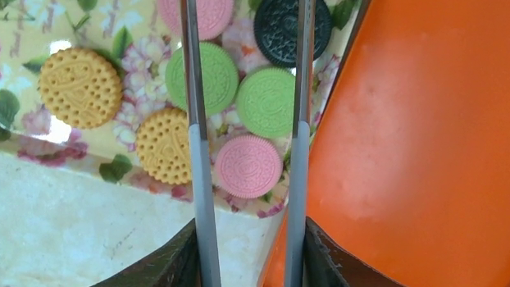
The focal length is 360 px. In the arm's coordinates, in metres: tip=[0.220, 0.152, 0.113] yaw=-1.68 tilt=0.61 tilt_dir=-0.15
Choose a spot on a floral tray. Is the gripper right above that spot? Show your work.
Floral tray: at (20, 22)
Where the gripper would land: (252, 170)
Error right in the picture: about -0.138 m
Error up in the picture: about 0.091 m
Picture right, in the arm's axes = (cos(yaw), sin(yaw)) = (cos(-1.68), sin(-1.68)) = (-0.109, -0.994)
Picture up, in the arm's axes = (-sin(yaw), cos(yaw)) = (0.994, -0.109)
Move = error right * picture right + error up * picture up = -0.138 * (-0.109, -0.994) + 0.091 * (0.994, -0.109) = (0.105, 0.127) m
Target = tip + move = (0.220, 0.152) + (0.105, 0.127) = (0.325, 0.279) m
Distance to move = sqrt(0.105^2 + 0.127^2) = 0.165 m
Lined up (within 0.02 m)? 0.165 >= 0.02, so no
